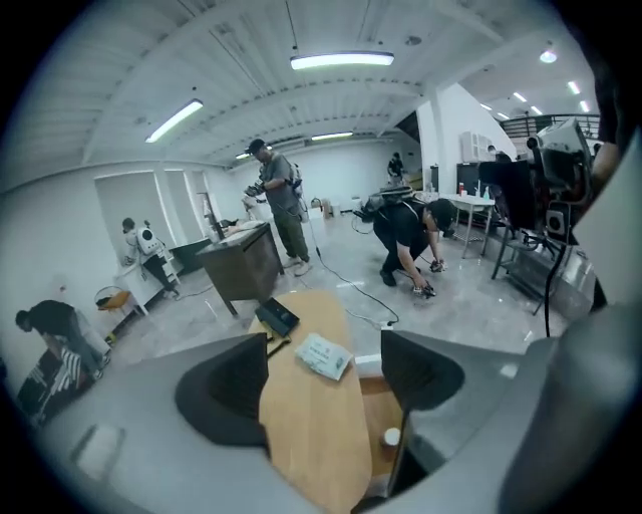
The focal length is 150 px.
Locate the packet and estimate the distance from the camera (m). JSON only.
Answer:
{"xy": [324, 354], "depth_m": 0.475}

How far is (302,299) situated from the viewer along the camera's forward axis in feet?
2.800

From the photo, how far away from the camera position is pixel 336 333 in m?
0.614

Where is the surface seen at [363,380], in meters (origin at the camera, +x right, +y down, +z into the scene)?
(0.156, 0.453, 0.466)

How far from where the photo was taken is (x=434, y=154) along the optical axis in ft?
7.371

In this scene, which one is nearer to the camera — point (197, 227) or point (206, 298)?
point (206, 298)

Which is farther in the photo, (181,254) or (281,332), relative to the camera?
(181,254)

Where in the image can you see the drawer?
[372,407]

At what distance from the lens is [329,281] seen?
5.756 feet

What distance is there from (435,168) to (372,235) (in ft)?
6.236

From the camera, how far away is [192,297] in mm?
1835

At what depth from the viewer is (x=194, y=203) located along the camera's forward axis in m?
3.270

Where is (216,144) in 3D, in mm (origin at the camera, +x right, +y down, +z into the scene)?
(-2715, -2989, 2832)

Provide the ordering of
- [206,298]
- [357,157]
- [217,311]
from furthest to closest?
[357,157] → [206,298] → [217,311]

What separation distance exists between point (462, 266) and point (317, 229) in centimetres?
225.4

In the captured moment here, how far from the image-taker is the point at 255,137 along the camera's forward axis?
3221 mm

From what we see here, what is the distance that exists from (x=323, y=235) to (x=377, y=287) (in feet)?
4.862

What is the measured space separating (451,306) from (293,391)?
1393mm

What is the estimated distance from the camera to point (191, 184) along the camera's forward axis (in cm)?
312.2
